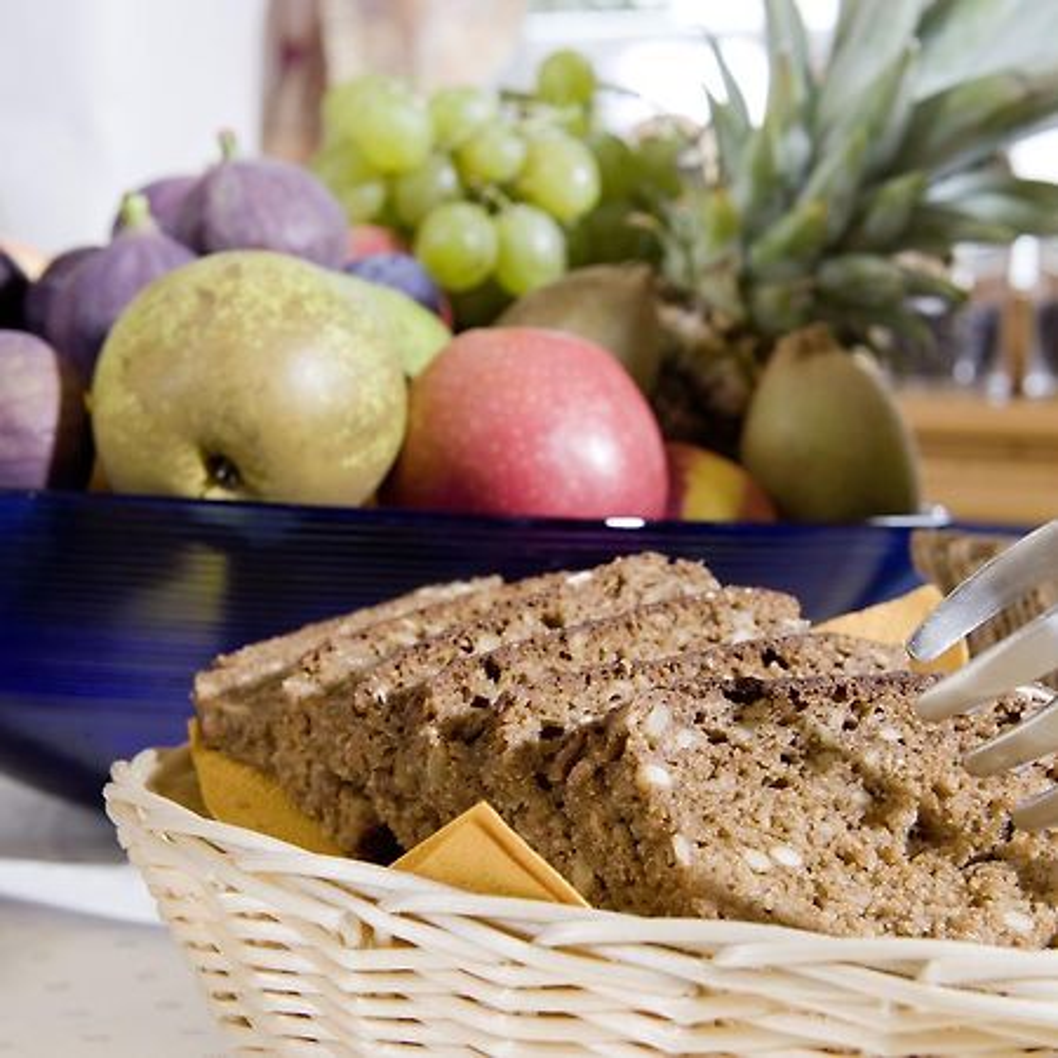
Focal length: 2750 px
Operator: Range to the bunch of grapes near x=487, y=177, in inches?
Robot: Roughly 35.7 inches.
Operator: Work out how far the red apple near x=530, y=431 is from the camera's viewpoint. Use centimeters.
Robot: 72.7 centimeters, roughly.
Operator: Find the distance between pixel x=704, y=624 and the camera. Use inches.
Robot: Roughly 24.0 inches.
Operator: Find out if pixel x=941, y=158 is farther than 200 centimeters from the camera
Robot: no
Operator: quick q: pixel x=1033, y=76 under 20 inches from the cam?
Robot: no
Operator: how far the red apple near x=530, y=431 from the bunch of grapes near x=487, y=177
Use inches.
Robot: 7.9 inches or so.
